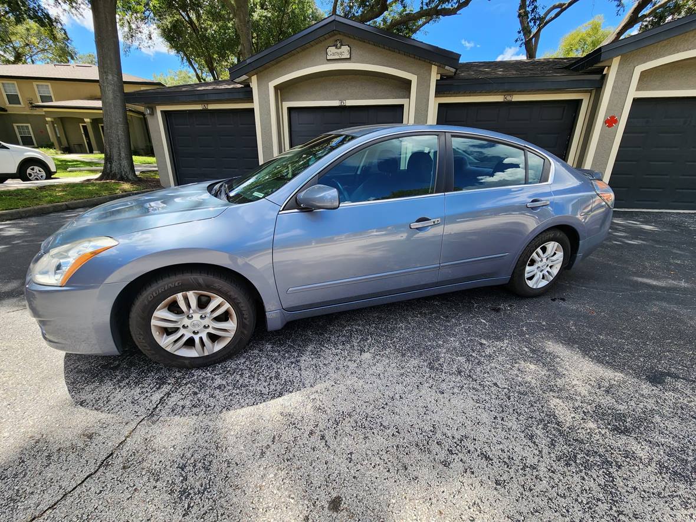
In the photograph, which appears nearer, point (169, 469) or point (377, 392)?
point (169, 469)

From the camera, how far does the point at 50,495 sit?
1449 millimetres

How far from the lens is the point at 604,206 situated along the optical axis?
3.24 metres

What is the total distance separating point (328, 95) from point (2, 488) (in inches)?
319

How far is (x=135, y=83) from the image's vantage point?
920 inches

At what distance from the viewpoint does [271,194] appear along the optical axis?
228 cm

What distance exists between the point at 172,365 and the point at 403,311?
1909 millimetres

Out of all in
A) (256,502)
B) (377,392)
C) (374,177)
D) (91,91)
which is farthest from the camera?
(91,91)

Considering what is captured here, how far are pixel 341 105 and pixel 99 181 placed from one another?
24.1ft

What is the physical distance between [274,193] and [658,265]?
4.89 m

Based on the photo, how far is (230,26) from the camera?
1661 centimetres

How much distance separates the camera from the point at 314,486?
151cm

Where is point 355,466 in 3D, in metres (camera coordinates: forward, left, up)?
(1.60, -0.04, -1.02)

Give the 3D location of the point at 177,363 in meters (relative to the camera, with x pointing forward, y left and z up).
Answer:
(2.21, 1.16, -0.70)

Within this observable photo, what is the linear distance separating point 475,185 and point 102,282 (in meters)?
2.77

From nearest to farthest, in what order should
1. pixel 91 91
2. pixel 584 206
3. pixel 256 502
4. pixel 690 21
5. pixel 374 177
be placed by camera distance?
1. pixel 256 502
2. pixel 374 177
3. pixel 584 206
4. pixel 690 21
5. pixel 91 91

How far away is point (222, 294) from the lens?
2.16 m

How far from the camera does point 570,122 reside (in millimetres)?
7395

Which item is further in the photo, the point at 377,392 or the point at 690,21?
the point at 690,21

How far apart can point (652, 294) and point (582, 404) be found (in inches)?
90.7

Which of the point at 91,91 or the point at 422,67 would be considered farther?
the point at 91,91

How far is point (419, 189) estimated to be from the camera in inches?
101

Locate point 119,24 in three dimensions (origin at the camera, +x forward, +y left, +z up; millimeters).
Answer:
(16312, 11510, 11911)
